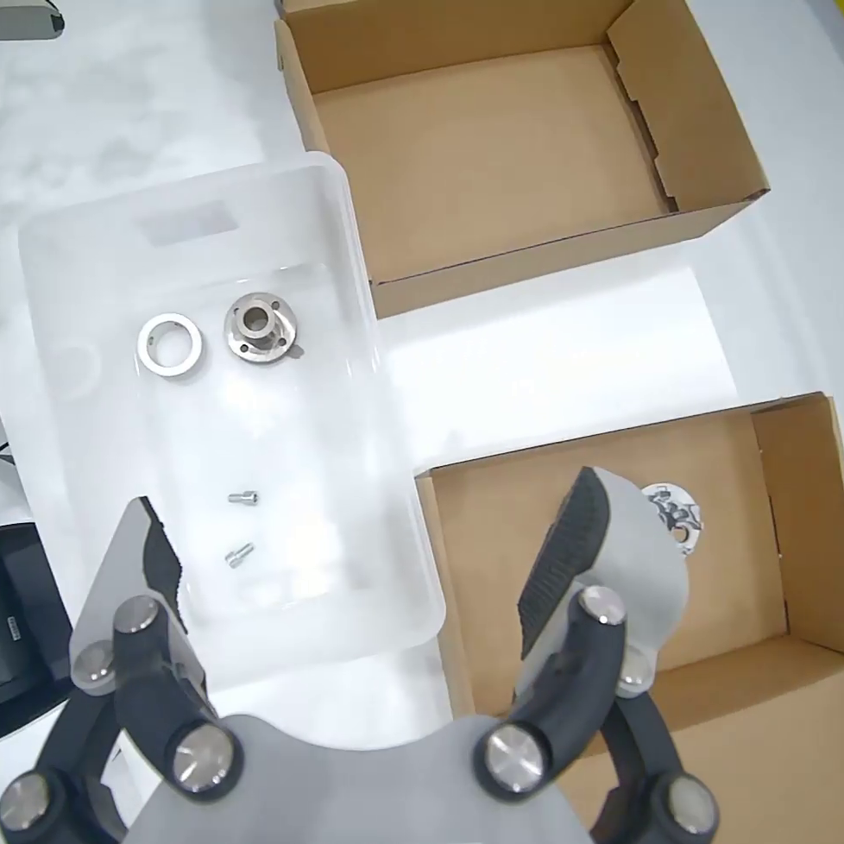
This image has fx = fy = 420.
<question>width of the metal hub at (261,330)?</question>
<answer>Roughly 5.6 cm.</answer>
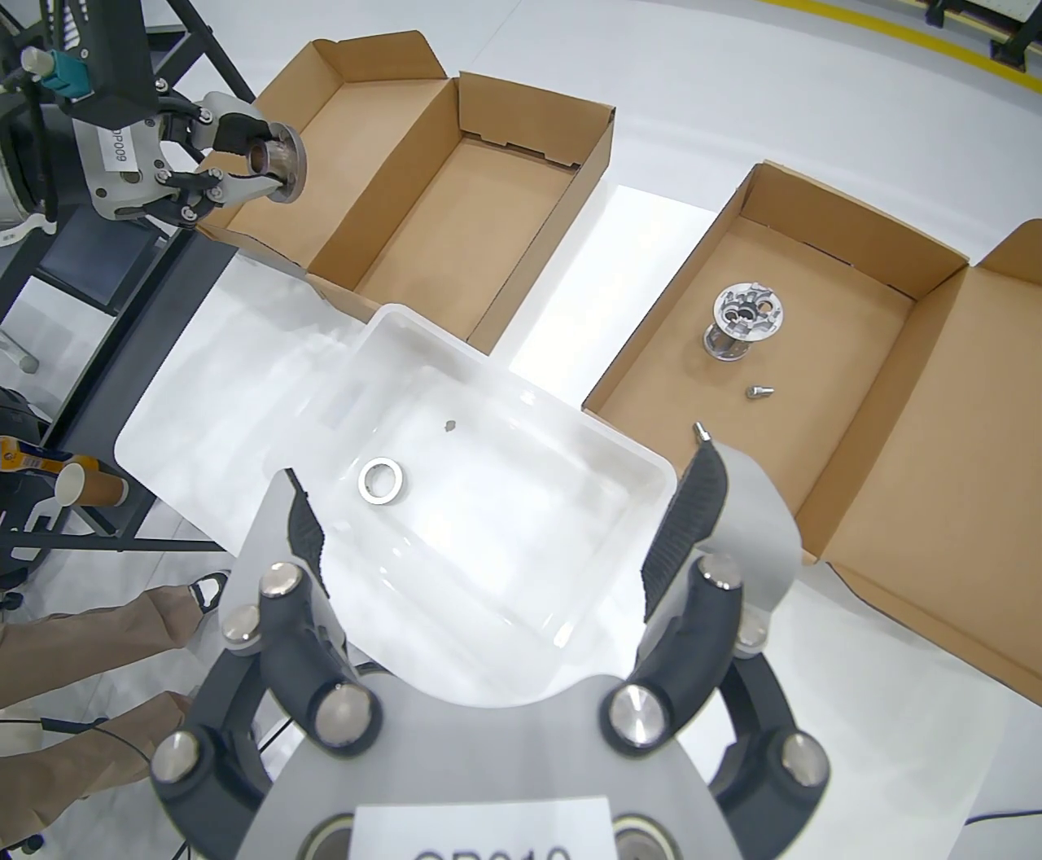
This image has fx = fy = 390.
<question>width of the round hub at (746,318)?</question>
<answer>Roughly 5.4 cm.</answer>
